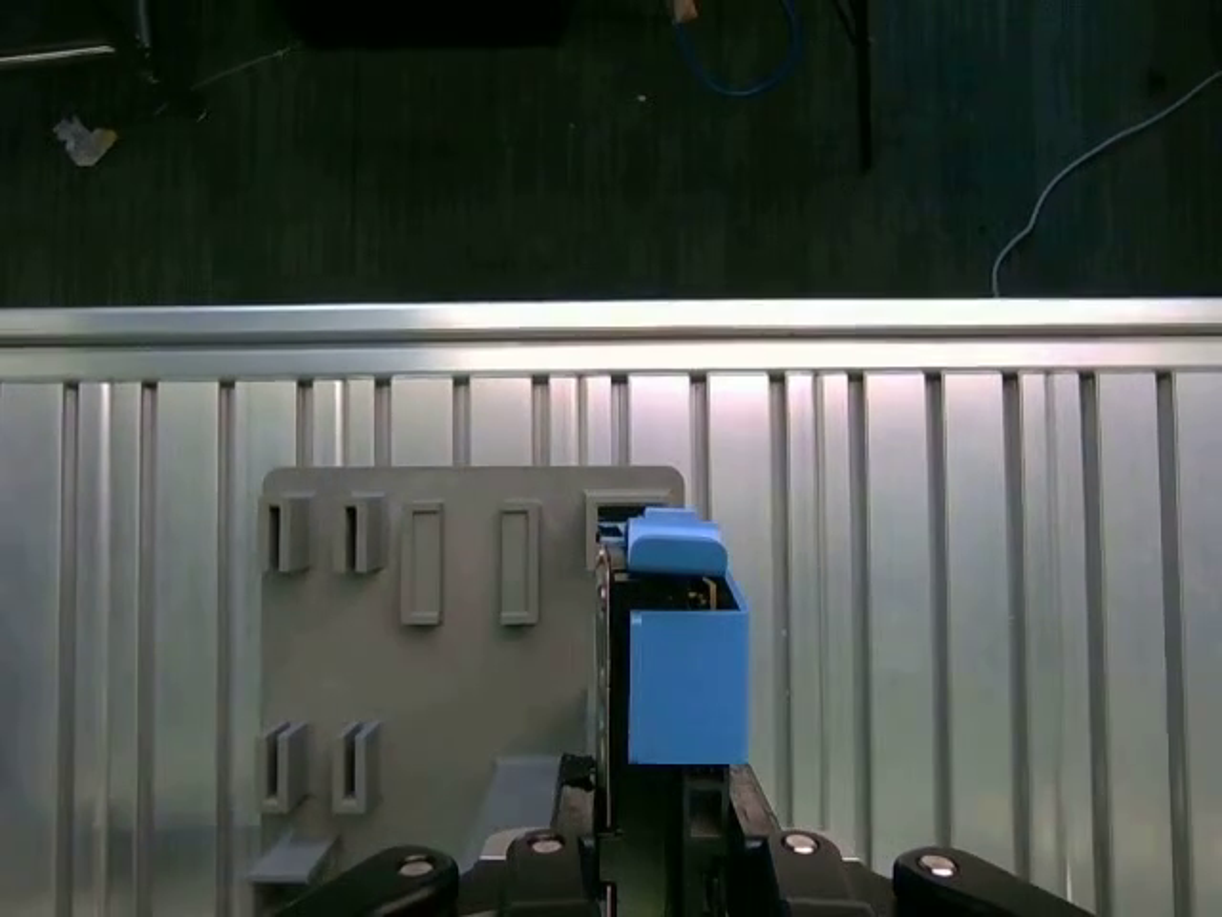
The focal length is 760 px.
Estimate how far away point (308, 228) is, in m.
1.191
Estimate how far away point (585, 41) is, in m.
1.204
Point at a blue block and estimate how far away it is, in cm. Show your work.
Position in the image: (690, 654)
Endpoints: (688, 612), (688, 765)
Apparent size = 765 - 612 = 153 px
Actual size: about 2.4 cm
Distance = focal length * actual size / apparent size = 760 * 2.4 / 153 = 11.9 cm
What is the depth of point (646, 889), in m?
0.125
